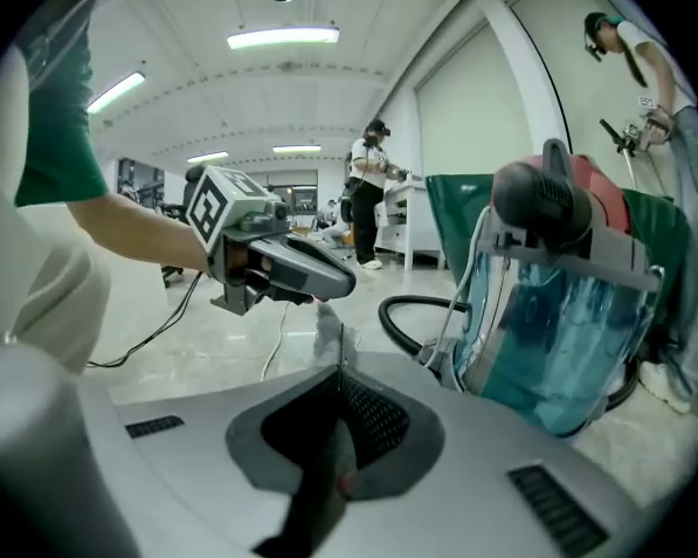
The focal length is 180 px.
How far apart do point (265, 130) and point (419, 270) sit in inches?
181.15

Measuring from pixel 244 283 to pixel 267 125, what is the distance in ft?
15.620

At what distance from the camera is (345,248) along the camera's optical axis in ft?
11.767

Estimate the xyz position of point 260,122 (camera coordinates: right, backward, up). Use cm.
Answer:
(-188.2, -280.4, 338.0)

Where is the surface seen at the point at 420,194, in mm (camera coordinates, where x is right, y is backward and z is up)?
(638, -1436, 749)

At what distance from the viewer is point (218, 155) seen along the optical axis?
10.764ft

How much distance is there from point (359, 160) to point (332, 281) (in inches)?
62.99

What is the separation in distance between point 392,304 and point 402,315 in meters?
0.080

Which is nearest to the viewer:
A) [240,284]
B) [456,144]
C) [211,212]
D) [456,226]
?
[211,212]

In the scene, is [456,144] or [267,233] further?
[456,144]

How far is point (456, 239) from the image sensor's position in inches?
28.41

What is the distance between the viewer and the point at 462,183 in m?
0.598

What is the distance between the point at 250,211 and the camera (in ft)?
0.515

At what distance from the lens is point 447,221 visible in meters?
0.744

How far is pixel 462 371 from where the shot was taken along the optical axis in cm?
25.6

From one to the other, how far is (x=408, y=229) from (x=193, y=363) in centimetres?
163.8

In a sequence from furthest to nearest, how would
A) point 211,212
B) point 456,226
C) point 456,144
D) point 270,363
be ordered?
point 456,144, point 456,226, point 270,363, point 211,212

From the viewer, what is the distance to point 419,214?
4.890ft

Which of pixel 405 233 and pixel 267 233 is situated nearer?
pixel 267 233

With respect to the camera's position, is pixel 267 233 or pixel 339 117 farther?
pixel 339 117

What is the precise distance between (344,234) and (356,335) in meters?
3.183

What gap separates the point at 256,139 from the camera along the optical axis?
3294mm

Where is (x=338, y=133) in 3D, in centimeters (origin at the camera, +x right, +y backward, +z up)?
(-23.2, -357.8, 351.3)
